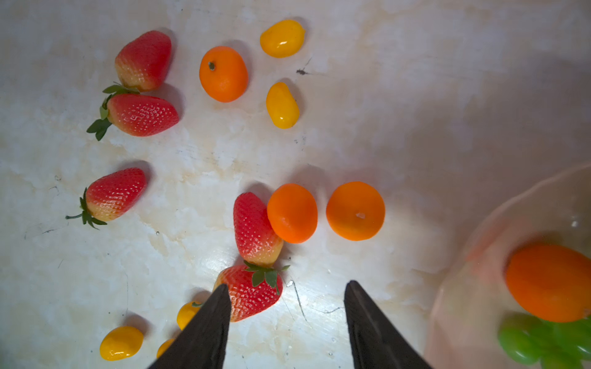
Prompt: Suppose a straight sweep across the picture passes the round orange tangerine at (355,208) and then the strawberry at (111,194). Does it end on the right or left side?
A. left
B. right
Response: A

Prompt: If I pad the canvas so the strawberry at (111,194) ends up centred, which side needs no padding, right or left?
A. left
B. right
Response: B

